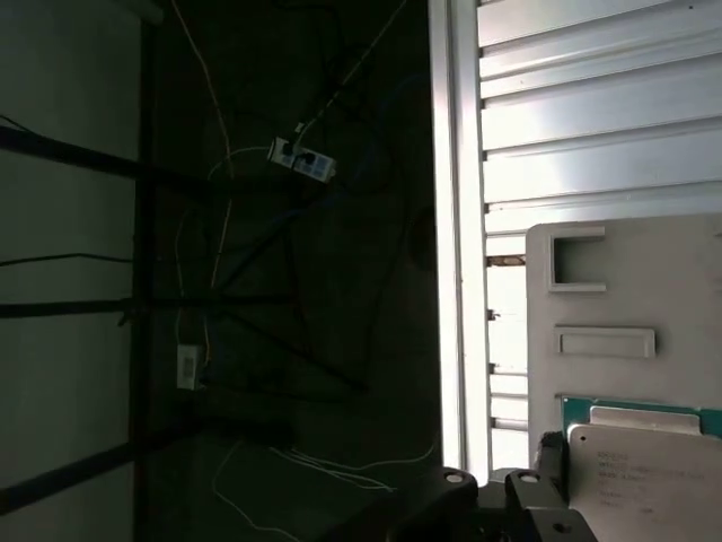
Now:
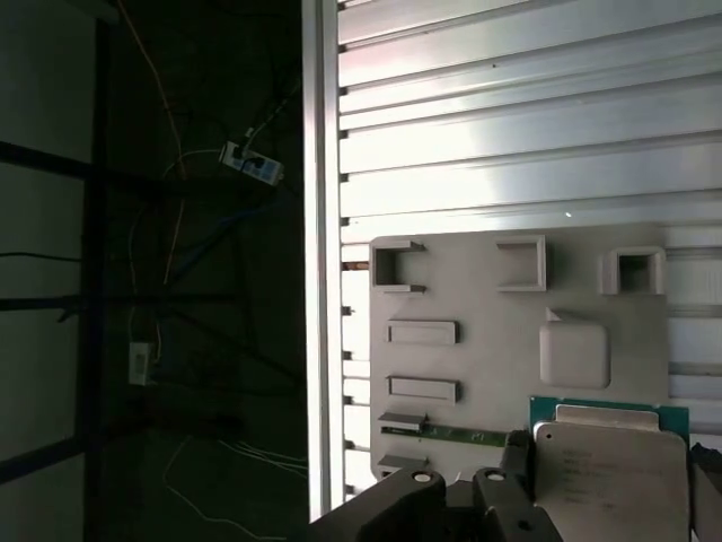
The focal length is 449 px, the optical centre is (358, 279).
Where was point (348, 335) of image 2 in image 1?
[494, 345]
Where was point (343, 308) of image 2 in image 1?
[488, 312]
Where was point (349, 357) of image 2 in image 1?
[493, 370]
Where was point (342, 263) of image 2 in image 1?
[486, 258]
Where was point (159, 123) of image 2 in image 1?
[206, 121]
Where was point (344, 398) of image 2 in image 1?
[490, 420]
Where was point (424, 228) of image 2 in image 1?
[598, 213]
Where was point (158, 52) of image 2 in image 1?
[204, 49]
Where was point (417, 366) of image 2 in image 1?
[597, 383]
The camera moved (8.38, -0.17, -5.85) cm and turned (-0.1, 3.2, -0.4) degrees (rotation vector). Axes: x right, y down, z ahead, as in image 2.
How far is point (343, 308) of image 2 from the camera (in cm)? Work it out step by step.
Same point in image 1: (488, 312)
Lens distortion: small
With the camera's turn undone = (488, 312) rotated by (0.1, -3.2, 0.4) degrees = (461, 312)
Shift in x = 461 - 343 = 118 px
Pixels from centre = 461 - 358 = 103 px
Depth = (focal length * move right - pixels from centre * move ahead) / shift = (449 * 8.38 - 103 * (-5.85)) / 118 = (3762.62 - (-602.55)) / 118 = 4365.17 / 118 = 37.0 cm
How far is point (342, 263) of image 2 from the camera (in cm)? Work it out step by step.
Same point in image 1: (486, 258)
Lens distortion: small
With the camera's turn undone = (486, 258) rotated by (0.1, -3.2, 0.4) degrees = (459, 258)
Shift in x = 459 - 342 = 117 px
Pixels from centre = 459 - 358 = 101 px
Depth = (focal length * move right - pixels from centre * move ahead) / shift = (449 * 8.38 - 101 * (-5.85)) / 117 = (3762.62 - (-590.85)) / 117 = 4353.47 / 117 = 37.2 cm
